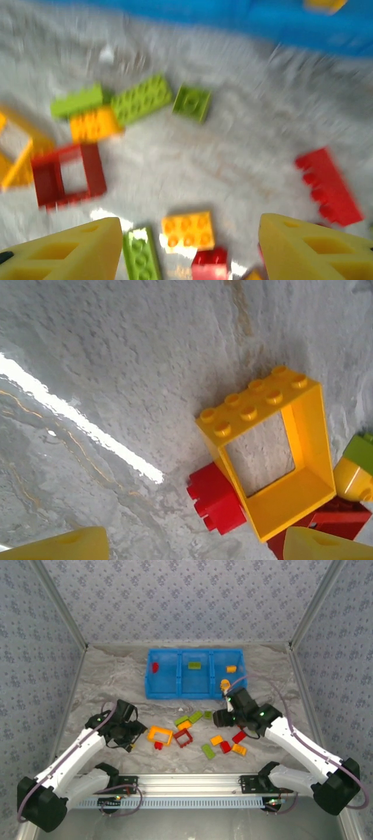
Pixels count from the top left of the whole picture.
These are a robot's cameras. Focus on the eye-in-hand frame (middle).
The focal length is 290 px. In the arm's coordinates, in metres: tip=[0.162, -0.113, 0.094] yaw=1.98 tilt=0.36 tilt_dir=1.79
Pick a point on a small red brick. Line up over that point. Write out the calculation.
Small red brick: at (216, 499)
Spot straight below the gripper: (143, 427)
Offset right in the image ≈ 0.034 m
Offset up in the image ≈ -0.040 m
Image right, in the arm's axes = (cos(yaw), sin(yaw)) = (cos(1.98), sin(1.98)) = (-0.398, 0.917)
Image up, in the arm's axes = (-sin(yaw), cos(yaw)) = (-0.917, -0.398)
Move = offset right × image right + offset up × image up = 0.034 × (-0.398, 0.917) + (-0.040) × (-0.917, -0.398) = (0.023, 0.047) m
Target = tip + move = (0.162, -0.113) + (0.023, 0.047) = (0.185, -0.066) m
Distance to move = √(0.023² + 0.047²) = 0.052 m
Lined up to begin with (within 0.02 m)? 0.052 ≥ 0.02, so no
